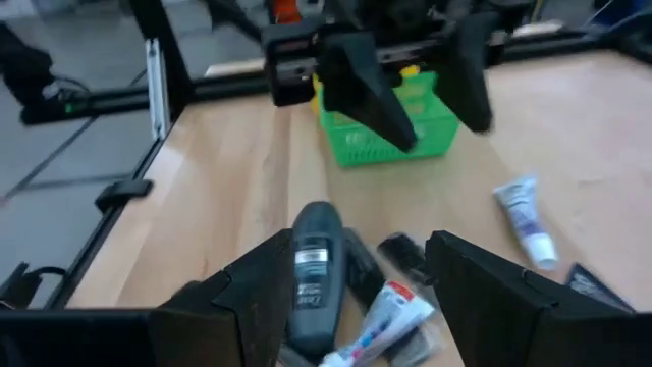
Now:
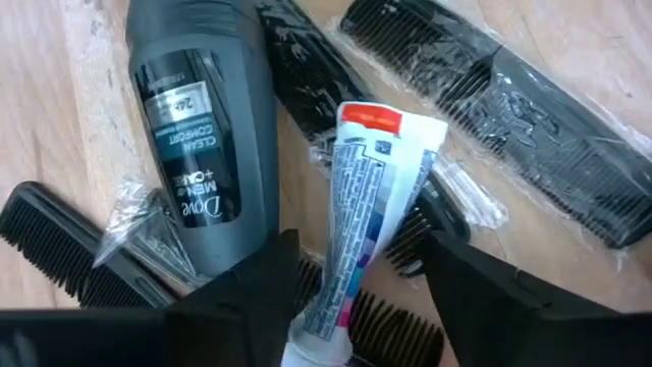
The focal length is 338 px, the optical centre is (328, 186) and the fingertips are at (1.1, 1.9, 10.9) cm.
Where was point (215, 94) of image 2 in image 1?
[328, 255]
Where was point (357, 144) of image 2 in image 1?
[388, 294]
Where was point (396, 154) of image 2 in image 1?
[405, 306]
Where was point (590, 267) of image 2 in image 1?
out of view
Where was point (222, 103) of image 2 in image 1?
[331, 259]
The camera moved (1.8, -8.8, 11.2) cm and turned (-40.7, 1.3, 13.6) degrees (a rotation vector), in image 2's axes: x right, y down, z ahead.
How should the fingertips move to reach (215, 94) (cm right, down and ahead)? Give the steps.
Same point in image 1: (328, 255)
Lens distortion: small
Without the rotation = (328, 255) rotated by (40.7, -1.3, -13.6) degrees = (306, -1)
Shift in y = -1 - 94 = -95 px
Pixels from centre = -1 - 186 = -187 px
Depth = (focal length * move down - pixels from centre * move ahead) / shift = (338 * (-8.8) - (-187) * 11.2) / (-95) = (-2974.4 - (-2094.4)) / (-95) = -880 / (-95) = 9.3 cm
Right of the camera = (x - centre x) * depth / focal length = (215 - 328) * 9.3 / 338 = -3.1 cm
Down from the camera = (y - centre y) * depth / focal length = (94 - 186) * 9.3 / 338 = -2.5 cm
Offset = (right, down, depth) - fingertips = (-3.1, -2.5, 9.3) - (1.1, 1.9, 10.9) = (-4.2, -4.4, -1.6) cm
Would closing now pinch that exact spot? no
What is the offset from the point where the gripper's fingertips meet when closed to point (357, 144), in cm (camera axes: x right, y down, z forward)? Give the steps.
Same point in image 1: (388, 294)
Lens distortion: small
Without the rotation = (388, 294) rotated by (40.7, -1.3, -13.6) degrees = (377, 27)
Shift in y = 27 - 144 = -117 px
Pixels from centre = 27 - 186 = -159 px
Depth = (focal length * move down - pixels from centre * move ahead) / shift = (338 * (-8.8) - (-159) * 11.2) / (-117) = (-2974.4 - (-1780.8)) / (-117) = -1193.6 / (-117) = 10.2 cm
Right of the camera = (x - centre x) * depth / focal length = (357 - 328) * 10.2 / 338 = 0.9 cm
Down from the camera = (y - centre y) * depth / focal length = (144 - 186) * 10.2 / 338 = -1.3 cm
Offset = (right, down, depth) - fingertips = (0.9, -1.3, 10.2) - (1.1, 1.9, 10.9) = (-0.2, -3.2, -0.7) cm
Would closing now pinch that exact spot? no
